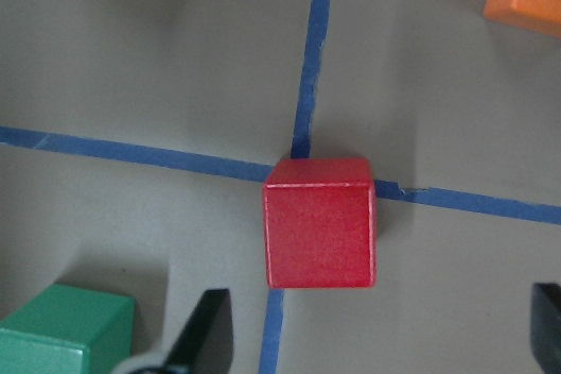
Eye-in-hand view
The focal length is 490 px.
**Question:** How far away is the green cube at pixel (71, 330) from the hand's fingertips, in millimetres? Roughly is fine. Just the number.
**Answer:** 169

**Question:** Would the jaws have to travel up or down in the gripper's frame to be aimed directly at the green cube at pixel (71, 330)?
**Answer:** down

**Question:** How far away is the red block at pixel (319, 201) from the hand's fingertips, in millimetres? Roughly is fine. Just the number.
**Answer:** 60

